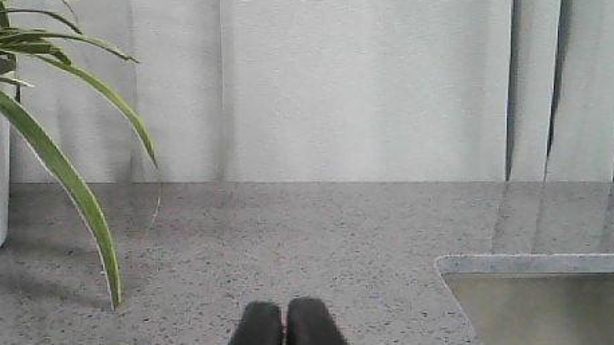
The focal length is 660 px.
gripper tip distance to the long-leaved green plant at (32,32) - 16.5 inches
